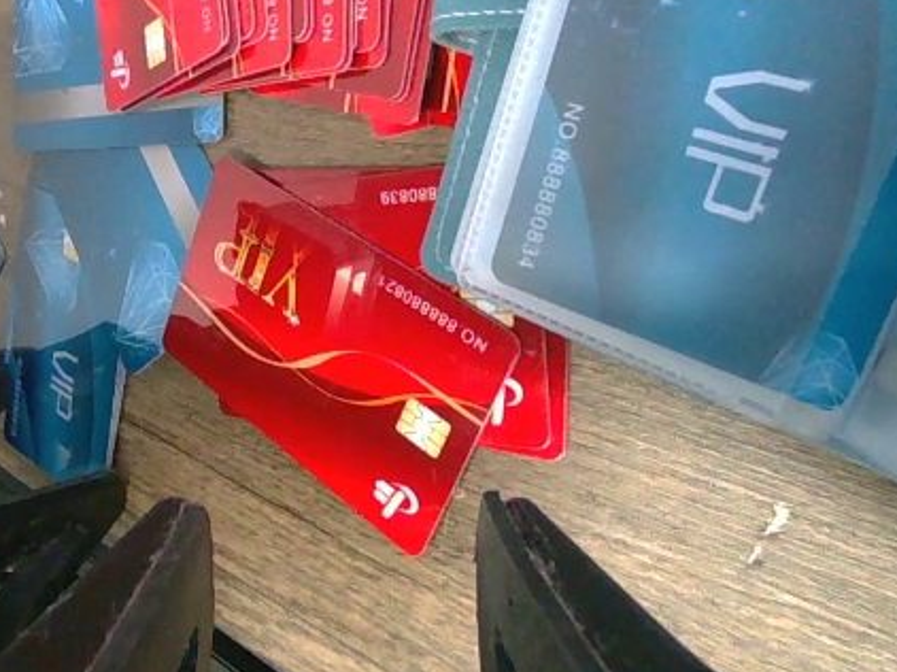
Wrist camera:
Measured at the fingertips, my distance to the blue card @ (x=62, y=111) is 18 centimetres.
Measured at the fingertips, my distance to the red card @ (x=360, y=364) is 8 centimetres.
